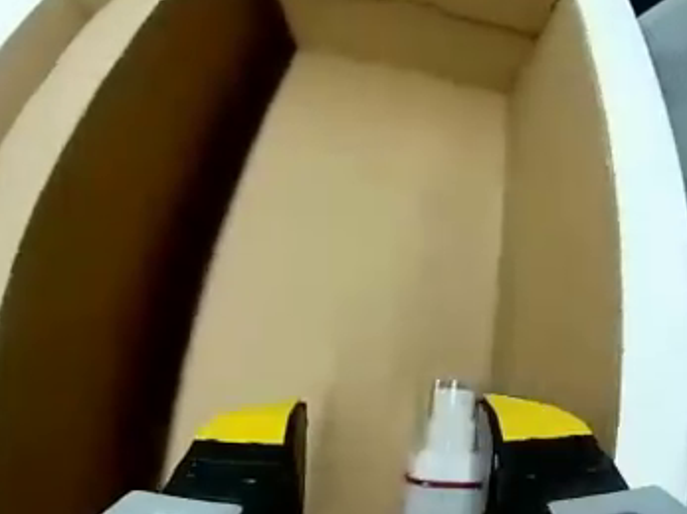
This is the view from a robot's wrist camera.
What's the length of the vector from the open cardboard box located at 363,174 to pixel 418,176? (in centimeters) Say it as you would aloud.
three centimetres

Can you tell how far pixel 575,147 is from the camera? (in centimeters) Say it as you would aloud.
twelve centimetres

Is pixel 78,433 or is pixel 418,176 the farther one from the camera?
pixel 418,176

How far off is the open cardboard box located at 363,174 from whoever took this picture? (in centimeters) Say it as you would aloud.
nineteen centimetres

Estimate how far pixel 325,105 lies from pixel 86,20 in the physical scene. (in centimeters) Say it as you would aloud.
nineteen centimetres

